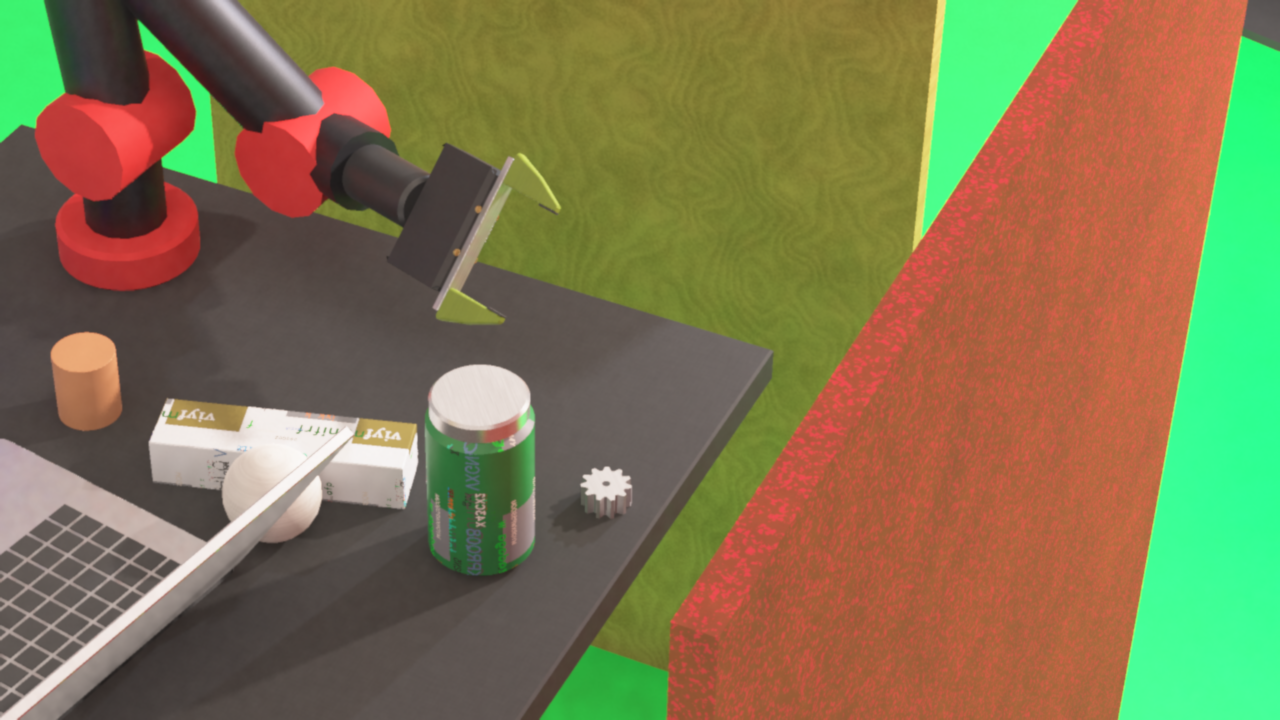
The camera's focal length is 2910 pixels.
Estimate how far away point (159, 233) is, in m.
2.192
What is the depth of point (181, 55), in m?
2.112
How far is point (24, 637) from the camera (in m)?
1.886
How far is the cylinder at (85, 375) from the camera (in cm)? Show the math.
Real span ≈ 6.9 cm
Edges: (80, 333), (92, 429)
Span in the image = √((92 - 80)² + (429 - 333)²) = 97 px
Distance from the camera = focal length · real span / span in the image = 2910 · 6.9 / 97 = 207.0 cm
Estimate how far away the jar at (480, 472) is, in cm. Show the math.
Real span ≈ 14.4 cm
Edges: (480, 365), (480, 575)
Span in the image = 575 - 365 = 210 px
Distance from the camera = focal length · real span / span in the image = 2910 · 14.4 / 210 = 199.5 cm
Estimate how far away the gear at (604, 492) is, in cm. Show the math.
Real span ≈ 3.4 cm
Edges: (581, 491), (630, 494)
Span in the image = √((630 - 581)² + (494 - 491)²) = 49 px
Distance from the camera = focal length · real span / span in the image = 2910 · 3.4 / 49 = 201.9 cm
